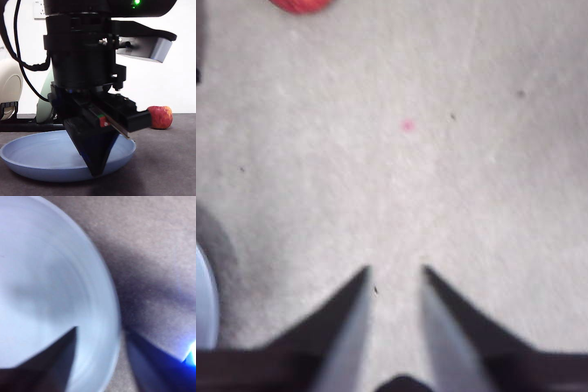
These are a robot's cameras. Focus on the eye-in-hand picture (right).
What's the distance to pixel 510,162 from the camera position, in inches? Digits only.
12
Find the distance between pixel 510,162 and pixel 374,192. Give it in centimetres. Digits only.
11
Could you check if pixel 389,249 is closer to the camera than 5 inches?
no
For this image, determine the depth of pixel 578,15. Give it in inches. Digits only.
12
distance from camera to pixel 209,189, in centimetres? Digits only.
38
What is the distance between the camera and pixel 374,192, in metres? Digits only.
0.33
